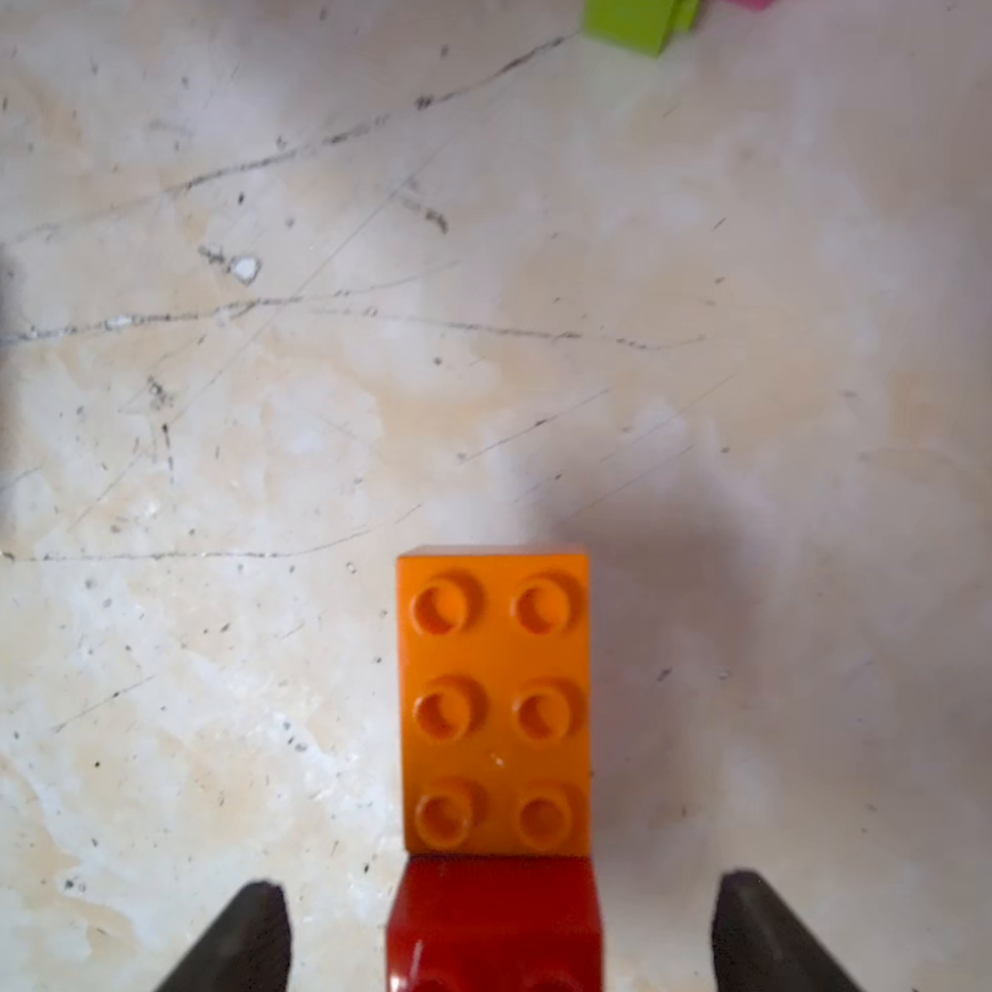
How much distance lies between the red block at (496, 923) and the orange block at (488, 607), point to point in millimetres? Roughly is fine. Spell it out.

forty-three millimetres

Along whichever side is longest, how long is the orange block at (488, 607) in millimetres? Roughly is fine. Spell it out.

forty-seven millimetres

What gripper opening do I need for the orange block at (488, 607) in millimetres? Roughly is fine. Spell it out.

thirty millimetres

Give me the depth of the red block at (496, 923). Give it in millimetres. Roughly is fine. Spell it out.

ninety-eight millimetres

